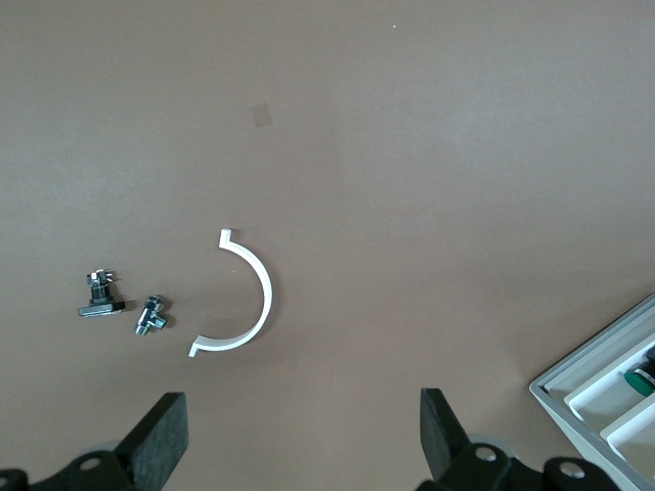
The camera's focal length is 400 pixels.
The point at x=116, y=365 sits sixty centimetres from the camera.
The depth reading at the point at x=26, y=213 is fifty-seven centimetres.
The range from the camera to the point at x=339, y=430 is sixty-one centimetres.
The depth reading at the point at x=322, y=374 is sixty centimetres.
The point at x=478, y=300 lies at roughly fifty-eight centimetres from the camera.
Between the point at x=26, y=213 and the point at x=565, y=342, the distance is eighty-two centimetres.
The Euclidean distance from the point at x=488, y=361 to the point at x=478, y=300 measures ten centimetres.
